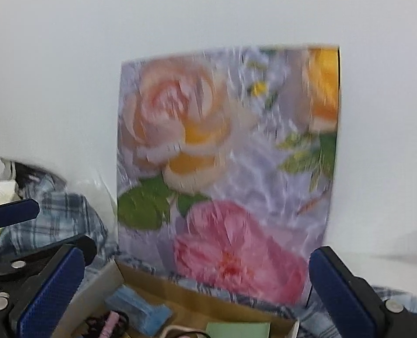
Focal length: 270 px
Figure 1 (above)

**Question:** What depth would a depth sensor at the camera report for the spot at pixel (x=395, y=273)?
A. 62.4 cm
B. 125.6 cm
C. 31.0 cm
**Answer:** C

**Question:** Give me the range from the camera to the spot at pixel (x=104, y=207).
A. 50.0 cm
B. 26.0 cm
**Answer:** A

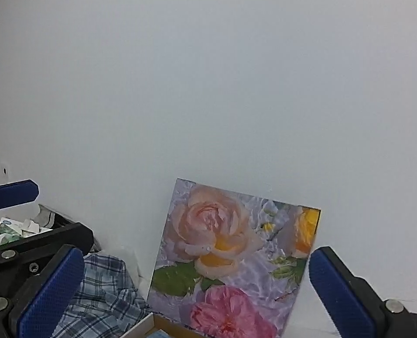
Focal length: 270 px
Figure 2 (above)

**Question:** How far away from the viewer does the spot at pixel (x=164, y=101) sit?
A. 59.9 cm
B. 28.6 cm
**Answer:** A

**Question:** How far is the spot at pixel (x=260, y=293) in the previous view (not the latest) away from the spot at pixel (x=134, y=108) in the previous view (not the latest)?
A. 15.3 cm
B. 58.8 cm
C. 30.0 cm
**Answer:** C

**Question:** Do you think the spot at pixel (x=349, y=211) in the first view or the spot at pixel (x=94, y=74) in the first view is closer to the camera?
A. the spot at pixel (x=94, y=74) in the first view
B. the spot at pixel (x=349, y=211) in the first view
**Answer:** B

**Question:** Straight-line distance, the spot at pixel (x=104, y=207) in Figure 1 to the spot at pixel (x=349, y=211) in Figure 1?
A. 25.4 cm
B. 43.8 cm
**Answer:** B

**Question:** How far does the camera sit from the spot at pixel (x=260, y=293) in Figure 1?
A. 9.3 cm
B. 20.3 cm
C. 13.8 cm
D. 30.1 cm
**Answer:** D

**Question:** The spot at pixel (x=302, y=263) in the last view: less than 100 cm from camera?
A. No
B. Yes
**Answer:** B

